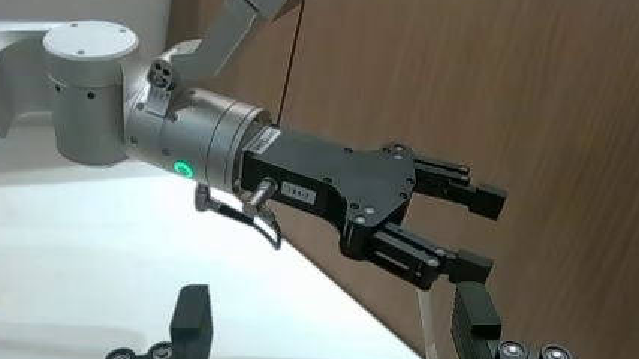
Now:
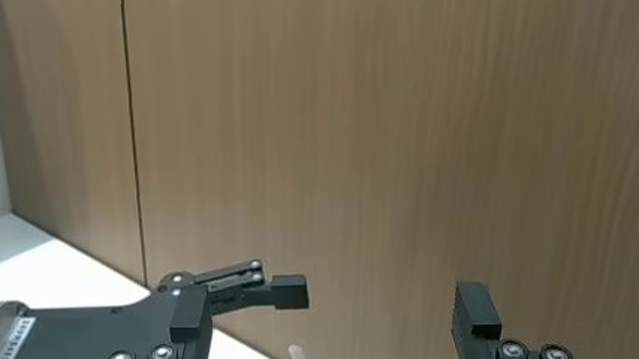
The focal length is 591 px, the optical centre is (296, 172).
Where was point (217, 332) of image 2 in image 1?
[316, 270]
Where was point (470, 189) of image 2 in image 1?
[622, 169]
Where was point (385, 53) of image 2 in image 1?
[569, 19]
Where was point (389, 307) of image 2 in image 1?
[499, 276]
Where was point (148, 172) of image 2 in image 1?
[293, 105]
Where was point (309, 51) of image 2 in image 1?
[489, 8]
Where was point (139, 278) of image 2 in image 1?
hidden
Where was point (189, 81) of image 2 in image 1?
[359, 23]
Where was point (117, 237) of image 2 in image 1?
hidden
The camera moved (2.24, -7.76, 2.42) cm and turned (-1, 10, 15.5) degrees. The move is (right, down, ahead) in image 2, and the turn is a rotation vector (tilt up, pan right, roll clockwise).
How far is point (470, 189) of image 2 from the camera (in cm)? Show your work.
In image 1: (622, 169)
Lens distortion: small
Without the rotation = (622, 169) rotated by (1, -10, -15.5) degrees = (487, 92)
Shift in y = 92 - 189 = -97 px
Pixels from centre = 92 - 172 = -80 px
Depth = (focal length × move down - pixels from centre × move ahead) / shift = (591 × (-7.76) - (-80) × 2.42) / (-97) = (-4586.16 - (-193.6)) / (-97) = -4392.56 / (-97) = 45.3 cm
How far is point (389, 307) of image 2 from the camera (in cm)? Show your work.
In image 1: (499, 276)
Lens distortion: small
Without the rotation = (499, 276) rotated by (1, -10, -15.5) degrees = (408, 219)
Shift in y = 219 - 307 = -88 px
Pixels from centre = 219 - 172 = 47 px
Depth = (focal length × move down - pixels from centre × move ahead) / shift = (591 × (-7.76) - 47 × 2.42) / (-88) = (-4586.16 - 113.74) / (-88) = -4699.9 / (-88) = 53.4 cm
